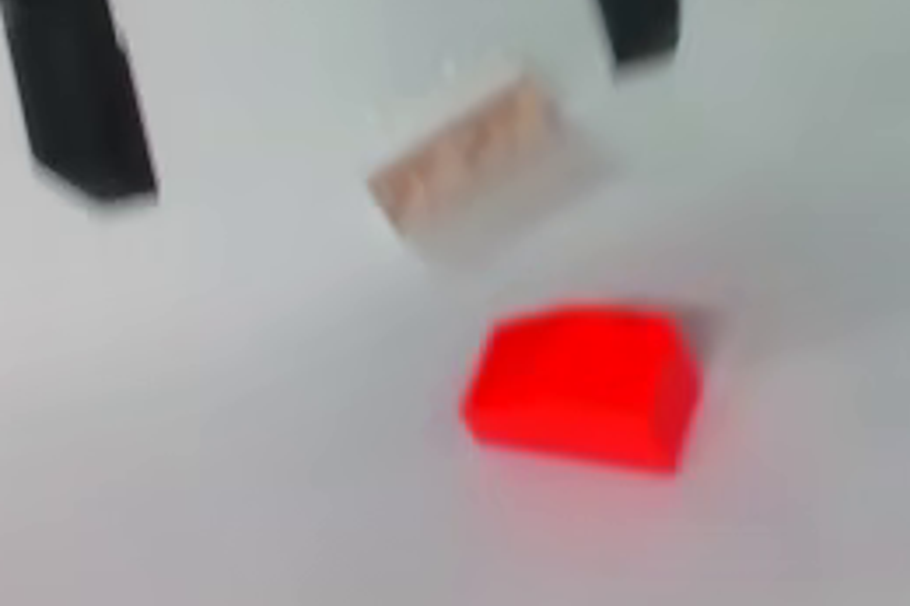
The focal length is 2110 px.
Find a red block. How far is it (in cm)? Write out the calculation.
Location: (582, 383)
Edge pixels: (480, 364), (695, 398)
Size in the image = sqrt((695 - 480)**2 + (398 - 364)**2) = 218 px
Actual size ~ 3.1 cm
Depth = focal length * actual size / size in the image = 2110 * 3.1 / 218 = 30.0 cm
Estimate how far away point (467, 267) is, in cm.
33.4
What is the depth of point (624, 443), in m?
0.30
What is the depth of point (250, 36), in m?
0.38
